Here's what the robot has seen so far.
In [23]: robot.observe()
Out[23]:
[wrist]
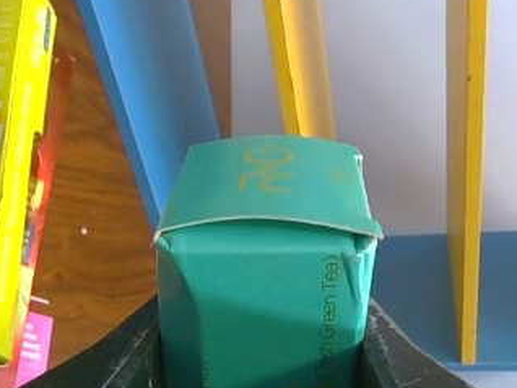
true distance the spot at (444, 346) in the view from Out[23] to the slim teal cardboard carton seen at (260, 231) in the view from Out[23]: 55.6 centimetres
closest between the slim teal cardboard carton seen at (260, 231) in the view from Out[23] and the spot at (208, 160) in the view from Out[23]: the slim teal cardboard carton seen at (260, 231) in the view from Out[23]
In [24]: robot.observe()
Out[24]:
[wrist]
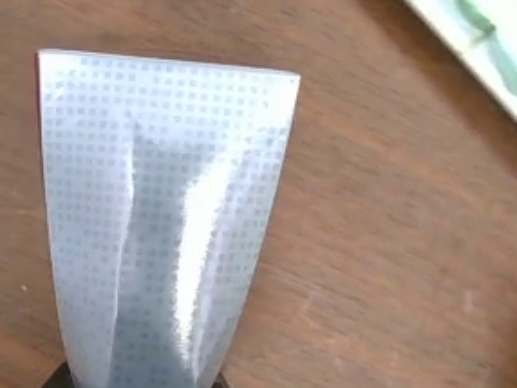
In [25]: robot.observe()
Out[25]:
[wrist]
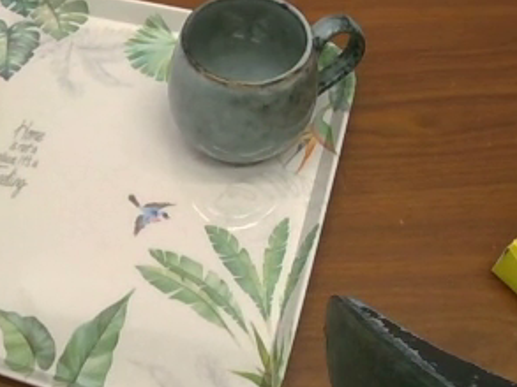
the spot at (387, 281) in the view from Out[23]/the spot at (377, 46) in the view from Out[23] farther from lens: the spot at (377, 46) in the view from Out[23]
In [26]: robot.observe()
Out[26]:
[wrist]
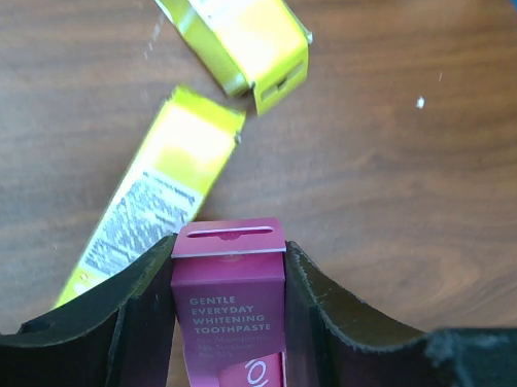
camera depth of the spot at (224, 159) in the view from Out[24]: 11.1 centimetres
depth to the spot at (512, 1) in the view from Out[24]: 16.7 centimetres
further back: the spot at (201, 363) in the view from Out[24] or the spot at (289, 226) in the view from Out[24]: the spot at (289, 226) in the view from Out[24]
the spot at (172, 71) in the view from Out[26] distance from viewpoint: 20.7 centimetres
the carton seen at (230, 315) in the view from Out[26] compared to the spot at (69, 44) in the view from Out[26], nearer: the carton seen at (230, 315) in the view from Out[26]
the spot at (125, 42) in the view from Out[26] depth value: 20.0 centimetres
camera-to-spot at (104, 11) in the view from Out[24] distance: 16.2 centimetres
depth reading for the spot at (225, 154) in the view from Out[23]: 13.1 centimetres
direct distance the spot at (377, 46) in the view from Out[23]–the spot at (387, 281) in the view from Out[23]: 33.6 centimetres
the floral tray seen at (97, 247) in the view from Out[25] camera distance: 43.2 centimetres
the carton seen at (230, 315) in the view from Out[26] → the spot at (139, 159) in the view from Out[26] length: 8.4 centimetres
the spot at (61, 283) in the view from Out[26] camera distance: 20.8 centimetres
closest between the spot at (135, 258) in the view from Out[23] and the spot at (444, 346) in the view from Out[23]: the spot at (135, 258) in the view from Out[23]
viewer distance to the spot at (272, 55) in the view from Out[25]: 44.7 centimetres
